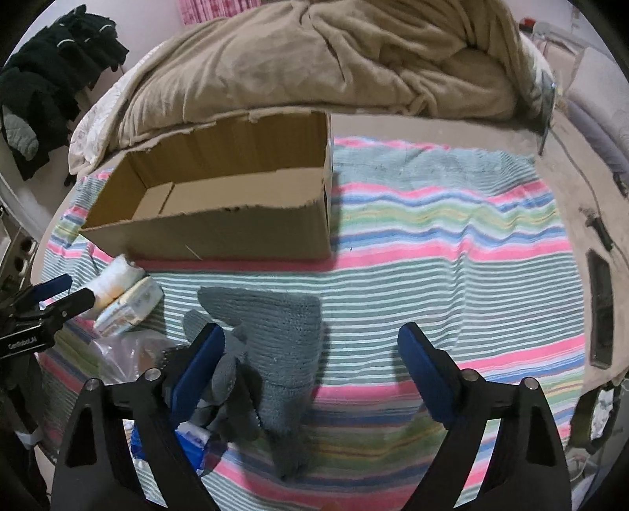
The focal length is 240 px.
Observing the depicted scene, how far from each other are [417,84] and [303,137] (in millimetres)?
266

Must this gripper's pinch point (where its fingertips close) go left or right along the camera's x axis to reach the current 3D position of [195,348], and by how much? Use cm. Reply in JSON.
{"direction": "left", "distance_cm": 4.8}

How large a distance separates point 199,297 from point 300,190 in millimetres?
133

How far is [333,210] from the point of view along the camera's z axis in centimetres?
20.8

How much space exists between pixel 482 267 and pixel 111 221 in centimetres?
38.1

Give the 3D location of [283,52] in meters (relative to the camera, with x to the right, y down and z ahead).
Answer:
(-0.045, -0.346, 0.299)

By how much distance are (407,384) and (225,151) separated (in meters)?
0.260

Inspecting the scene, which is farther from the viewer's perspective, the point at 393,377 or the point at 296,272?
the point at 296,272

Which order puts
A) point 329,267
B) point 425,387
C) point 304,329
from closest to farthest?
point 425,387 → point 304,329 → point 329,267

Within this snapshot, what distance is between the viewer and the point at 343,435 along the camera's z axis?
0.115 metres

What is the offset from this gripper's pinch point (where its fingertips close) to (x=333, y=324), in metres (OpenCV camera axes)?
(0.014, 0.008, 0.030)

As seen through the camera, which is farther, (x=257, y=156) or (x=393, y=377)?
(x=257, y=156)

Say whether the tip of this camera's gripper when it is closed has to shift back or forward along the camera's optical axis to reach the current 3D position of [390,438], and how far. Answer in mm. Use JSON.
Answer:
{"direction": "back", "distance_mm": 25}

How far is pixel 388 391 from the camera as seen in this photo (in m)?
0.124

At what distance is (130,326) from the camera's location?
14.5 centimetres

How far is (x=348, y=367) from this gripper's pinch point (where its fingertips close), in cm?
4.5

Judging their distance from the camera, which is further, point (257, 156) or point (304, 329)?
point (257, 156)

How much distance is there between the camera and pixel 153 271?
0.203m

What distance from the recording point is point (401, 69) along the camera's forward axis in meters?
0.295

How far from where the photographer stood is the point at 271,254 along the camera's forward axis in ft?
0.581

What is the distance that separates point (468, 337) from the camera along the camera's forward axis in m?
0.139

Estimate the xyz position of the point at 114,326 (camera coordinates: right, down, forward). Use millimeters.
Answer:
(-157, 55, 141)

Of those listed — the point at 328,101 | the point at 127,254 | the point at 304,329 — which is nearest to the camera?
the point at 304,329

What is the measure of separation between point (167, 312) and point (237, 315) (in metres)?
0.086

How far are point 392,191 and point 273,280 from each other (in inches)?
5.51

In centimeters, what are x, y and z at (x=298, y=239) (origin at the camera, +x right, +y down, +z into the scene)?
(-0.8, -1.2, 15.7)

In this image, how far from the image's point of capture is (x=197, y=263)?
7.74 inches
